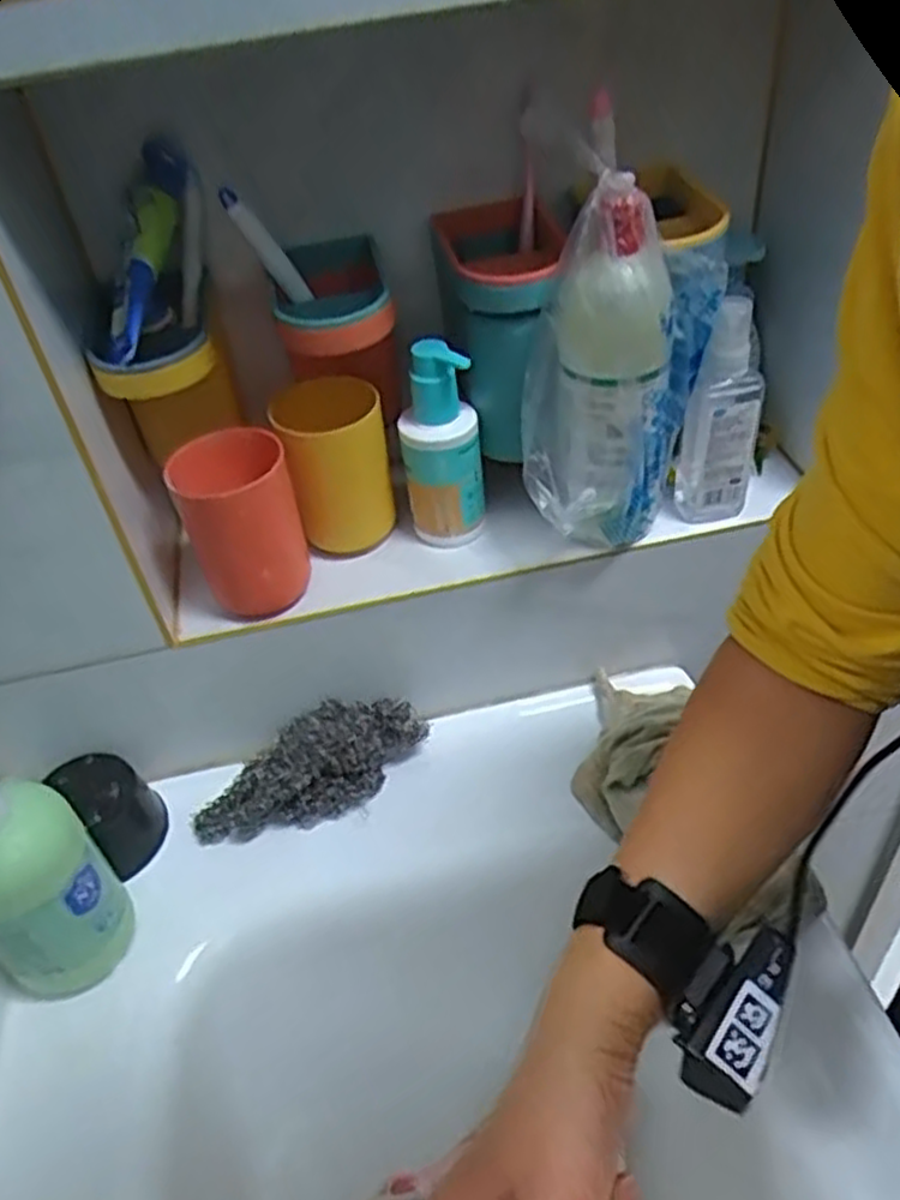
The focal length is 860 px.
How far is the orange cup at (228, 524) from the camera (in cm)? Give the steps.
Edges: (213, 432), (275, 616)
True size ≈ 12.0 cm
Apparent size = √((275 − 213)² + (616 − 432)²) = 194 px
Depth = focal length × true size / apparent size = 860 × 12.0 / 194 = 53.2 cm
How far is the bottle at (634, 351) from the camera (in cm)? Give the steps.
Edges: (607, 94), (601, 548)
True size ≈ 25.8 cm
Apparent size = √((607 − 601)² + (548 − 94)²) = 454 px
Depth = focal length × true size / apparent size = 860 × 25.8 / 454 = 48.9 cm
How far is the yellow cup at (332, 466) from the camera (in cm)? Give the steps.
Edges: (316, 378), (366, 553)
True size ≈ 12.0 cm
Apparent size = √((366 − 316)² + (553 − 378)²) = 182 px
Depth = focal length × true size / apparent size = 860 × 12.0 / 182 = 56.7 cm
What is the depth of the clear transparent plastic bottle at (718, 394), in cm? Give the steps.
Edges: (750, 294), (701, 523)
True size ≈ 14.5 cm
Apparent size = √((750 − 701)² + (523 − 294)²) = 234 px
Depth = focal length × true size / apparent size = 860 × 14.5 / 234 = 53.3 cm
